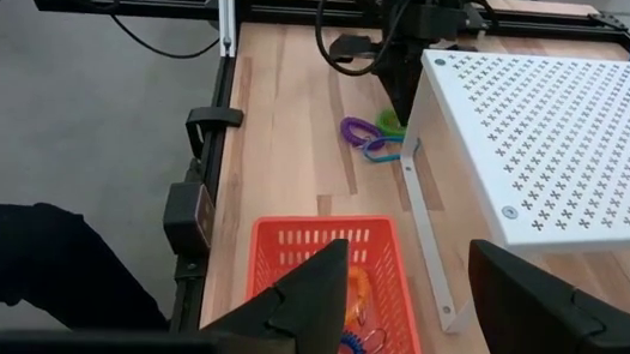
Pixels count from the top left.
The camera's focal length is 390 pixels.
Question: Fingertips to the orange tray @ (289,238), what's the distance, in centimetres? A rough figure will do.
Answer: ~23 centimetres

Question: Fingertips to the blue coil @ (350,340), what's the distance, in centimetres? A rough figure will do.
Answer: ~21 centimetres

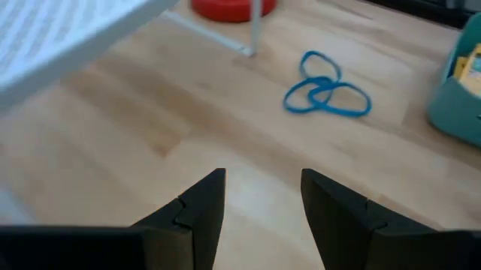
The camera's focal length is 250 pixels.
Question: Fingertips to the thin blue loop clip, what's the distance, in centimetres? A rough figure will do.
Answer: ~23 centimetres

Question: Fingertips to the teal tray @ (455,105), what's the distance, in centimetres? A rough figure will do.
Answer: ~24 centimetres

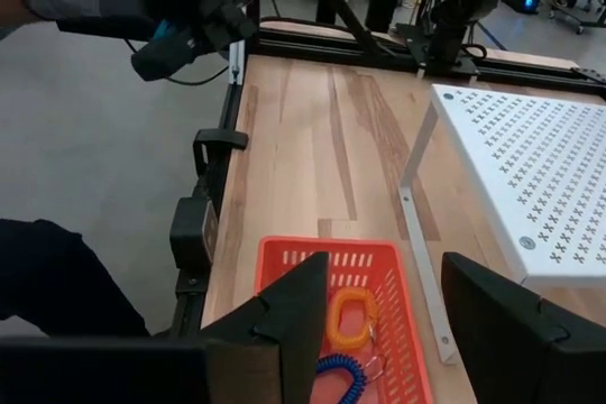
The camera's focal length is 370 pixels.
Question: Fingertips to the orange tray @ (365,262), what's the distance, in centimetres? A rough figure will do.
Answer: ~20 centimetres

